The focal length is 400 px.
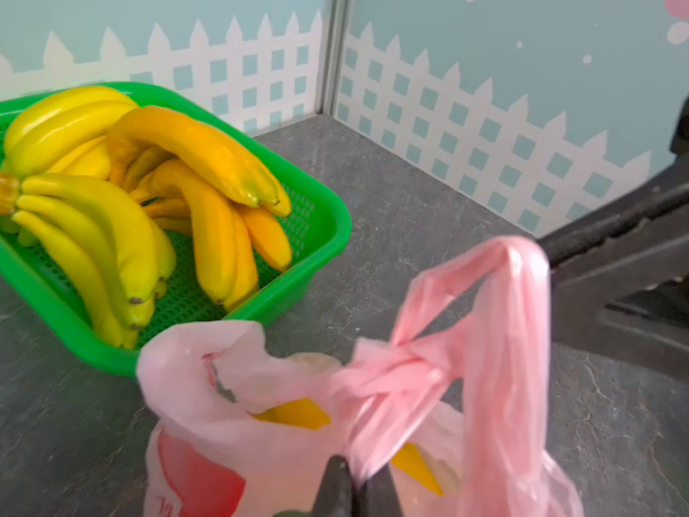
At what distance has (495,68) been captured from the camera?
62.2cm

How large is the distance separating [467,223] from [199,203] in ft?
1.331

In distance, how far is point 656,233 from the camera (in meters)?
0.085

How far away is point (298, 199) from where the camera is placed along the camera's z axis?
451mm

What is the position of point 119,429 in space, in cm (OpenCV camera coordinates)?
(-17.8, 12.7, 31.9)

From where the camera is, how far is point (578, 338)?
94 millimetres

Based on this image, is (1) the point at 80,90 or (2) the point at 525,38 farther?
(2) the point at 525,38

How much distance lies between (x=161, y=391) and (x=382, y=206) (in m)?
0.491

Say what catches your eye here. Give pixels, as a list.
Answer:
- loose knot (397,362)

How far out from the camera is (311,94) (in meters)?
0.823

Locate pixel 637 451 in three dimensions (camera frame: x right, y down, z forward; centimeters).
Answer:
(28.8, 17.8, 38.2)

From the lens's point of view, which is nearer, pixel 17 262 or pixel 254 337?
pixel 254 337

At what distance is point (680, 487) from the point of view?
1.190 ft

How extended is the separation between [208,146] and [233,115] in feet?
1.172

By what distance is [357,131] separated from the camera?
846mm

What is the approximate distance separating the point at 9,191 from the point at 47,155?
70 mm

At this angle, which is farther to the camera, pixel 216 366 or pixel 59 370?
pixel 59 370

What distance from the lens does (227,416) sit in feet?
0.476
